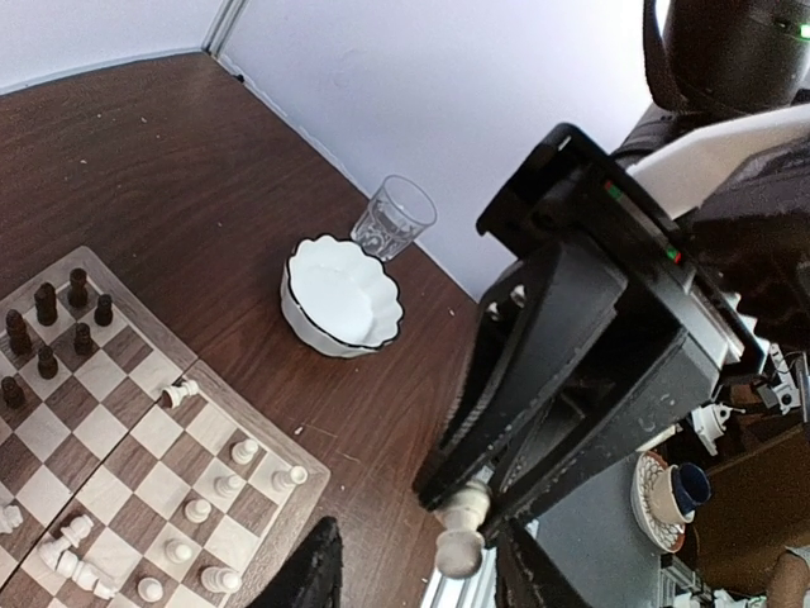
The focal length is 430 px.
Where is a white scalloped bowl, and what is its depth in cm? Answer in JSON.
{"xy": [342, 307], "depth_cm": 46.4}
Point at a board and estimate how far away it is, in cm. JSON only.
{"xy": [94, 446], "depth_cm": 21.8}
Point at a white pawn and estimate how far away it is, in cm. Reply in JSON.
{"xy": [218, 579], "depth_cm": 22.4}
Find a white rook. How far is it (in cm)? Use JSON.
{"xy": [285, 480], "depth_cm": 28.6}
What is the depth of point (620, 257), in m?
0.10
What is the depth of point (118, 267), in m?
0.32
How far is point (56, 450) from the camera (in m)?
0.20
